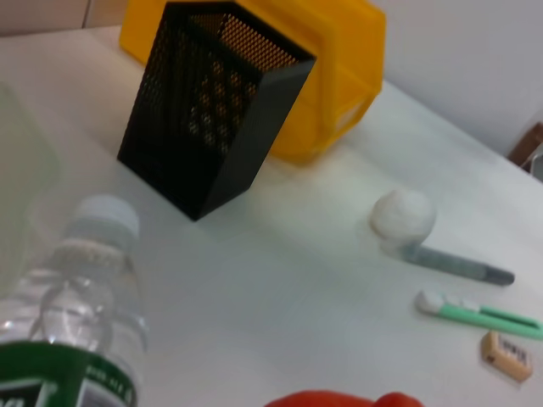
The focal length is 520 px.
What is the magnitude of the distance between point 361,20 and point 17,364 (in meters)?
0.419

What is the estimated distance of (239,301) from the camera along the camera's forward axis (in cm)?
29.6

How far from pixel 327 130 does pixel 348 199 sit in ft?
0.234

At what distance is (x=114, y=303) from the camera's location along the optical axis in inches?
7.94

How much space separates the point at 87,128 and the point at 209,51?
12.1 centimetres

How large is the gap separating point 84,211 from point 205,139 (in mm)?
95

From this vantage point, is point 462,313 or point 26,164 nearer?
point 26,164

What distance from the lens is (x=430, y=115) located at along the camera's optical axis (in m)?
0.716

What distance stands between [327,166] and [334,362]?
217 millimetres

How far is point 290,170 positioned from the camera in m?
0.436

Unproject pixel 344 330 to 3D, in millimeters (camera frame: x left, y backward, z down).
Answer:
(-48, -316, 76)

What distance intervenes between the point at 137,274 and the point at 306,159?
0.739 ft

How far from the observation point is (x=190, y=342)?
0.261 metres

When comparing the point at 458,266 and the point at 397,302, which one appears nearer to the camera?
the point at 397,302

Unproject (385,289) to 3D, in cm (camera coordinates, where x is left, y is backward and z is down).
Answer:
(-8.4, -36.6, 5.9)

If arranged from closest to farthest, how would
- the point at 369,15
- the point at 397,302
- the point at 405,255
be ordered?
the point at 397,302 < the point at 405,255 < the point at 369,15

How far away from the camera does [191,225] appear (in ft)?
1.074

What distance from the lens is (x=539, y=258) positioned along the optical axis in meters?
0.516

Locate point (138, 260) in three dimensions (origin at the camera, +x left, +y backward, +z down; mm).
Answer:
(70, -286, 30)

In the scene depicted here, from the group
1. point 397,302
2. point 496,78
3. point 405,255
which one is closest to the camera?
point 397,302

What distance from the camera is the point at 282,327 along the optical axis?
295mm

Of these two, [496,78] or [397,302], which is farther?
[496,78]

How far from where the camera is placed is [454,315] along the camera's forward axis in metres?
0.368
